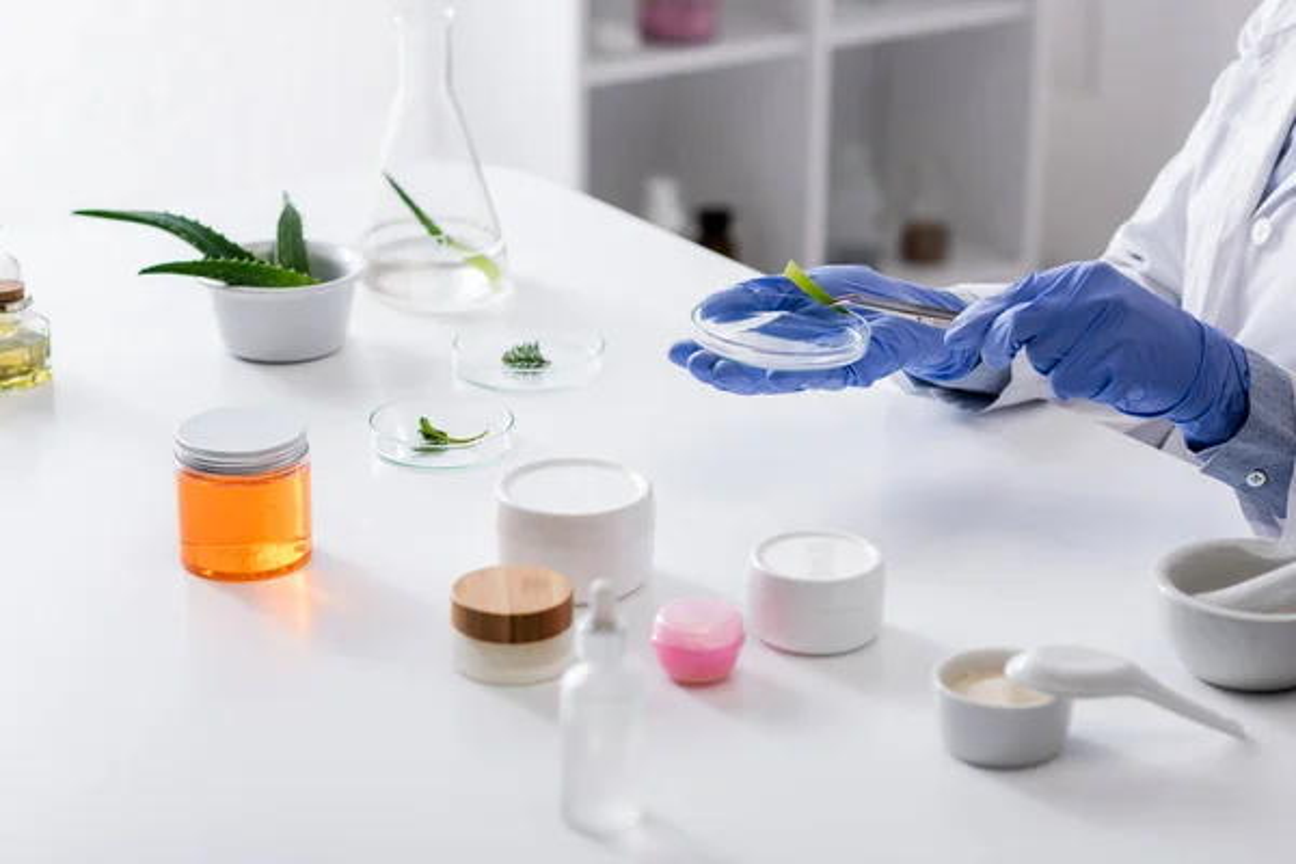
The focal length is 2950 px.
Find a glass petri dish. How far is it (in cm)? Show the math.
Position in the image: (780, 338)
Edges: (694, 329), (867, 344)
Apparent span = sqrt((867 - 694)^2 + (344 - 329)^2) = 174 px
Actual span ≈ 9.1 cm
Distance from the camera = focal length * actual span / apparent span = 2950 * 9.1 / 174 = 154.3 cm
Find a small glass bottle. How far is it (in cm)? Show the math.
Position in the image: (601, 724)
Edges: (599, 834), (603, 579)
Apparent span = sqrt((603 - 599)^2 + (834 - 579)^2) = 255 px
Actual span ≈ 10.5 cm
Distance from the camera = focal length * actual span / apparent span = 2950 * 10.5 / 255 = 121.5 cm
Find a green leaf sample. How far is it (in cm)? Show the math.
Position in the image: (180, 232)
Edges: (76, 210), (255, 255)
Apparent span = sqrt((255 - 76)^2 + (255 - 210)^2) = 185 px
Actual span ≈ 10.5 cm
Distance from the camera = focal length * actual span / apparent span = 2950 * 10.5 / 185 = 167.4 cm
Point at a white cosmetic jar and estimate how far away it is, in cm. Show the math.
Position in the image: (577, 521)
Edges: (495, 497), (653, 543)
Apparent span = sqrt((653 - 495)^2 + (543 - 497)^2) = 165 px
Actual span ≈ 7.6 cm
Distance from the camera = focal length * actual span / apparent span = 2950 * 7.6 / 165 = 135.9 cm
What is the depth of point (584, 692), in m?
1.21
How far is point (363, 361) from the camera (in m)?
1.65
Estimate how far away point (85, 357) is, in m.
1.65
